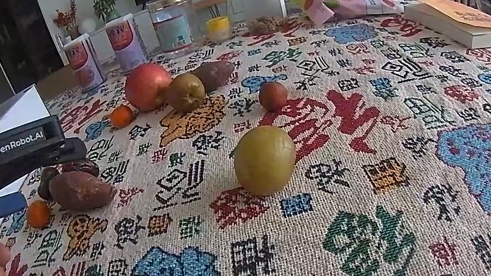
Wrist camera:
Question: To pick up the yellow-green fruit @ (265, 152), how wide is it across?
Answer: Something like 4.6 centimeters.

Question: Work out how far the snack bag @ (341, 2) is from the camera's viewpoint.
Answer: About 53.0 centimeters.

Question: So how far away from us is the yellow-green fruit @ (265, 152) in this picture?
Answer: 22.8 centimeters, roughly.

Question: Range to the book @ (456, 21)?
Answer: 40.8 centimeters from the camera.

